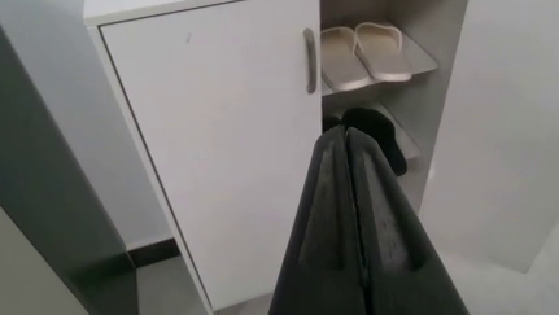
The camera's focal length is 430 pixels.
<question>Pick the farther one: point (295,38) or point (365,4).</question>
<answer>Probably point (365,4).</answer>
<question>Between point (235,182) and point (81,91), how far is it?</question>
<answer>Best guess: 37.7 centimeters.</answer>
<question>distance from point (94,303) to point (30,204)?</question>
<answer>Somewhere around 24.7 centimeters.</answer>
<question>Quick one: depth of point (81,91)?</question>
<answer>About 84.0 centimeters from the camera.</answer>
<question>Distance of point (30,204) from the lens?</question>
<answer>Estimated at 67.5 centimeters.</answer>
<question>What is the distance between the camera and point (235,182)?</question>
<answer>Maybe 69.0 centimeters.</answer>
